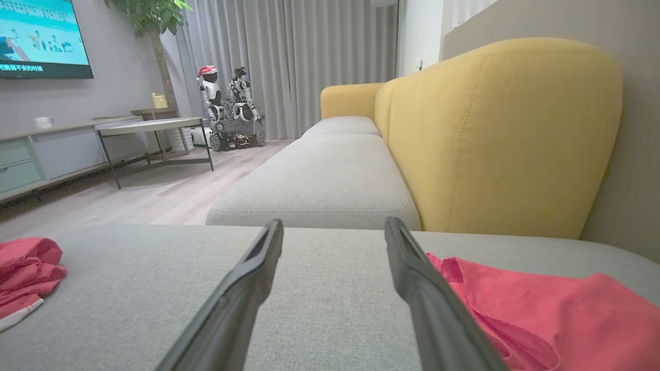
1. Pick the farther one: the spot at pixel (210, 131) or the spot at pixel (367, 259).
The spot at pixel (210, 131)
2. Depth of the spot at pixel (117, 16) from the viewer, in cm?
252 cm
3. Which is closest to the camera between the spot at pixel (189, 55) and the spot at pixel (384, 207)?
The spot at pixel (384, 207)
4. Need depth of the spot at pixel (208, 353) from the camera. Use cm.
6 cm
5. Where along the depth axis is the spot at pixel (94, 89), counting from the camera, in cm?
232 cm
6. Give the 3D distance separating the spot at pixel (208, 353) and the spot at pixel (189, 55). Use cm.
458 cm
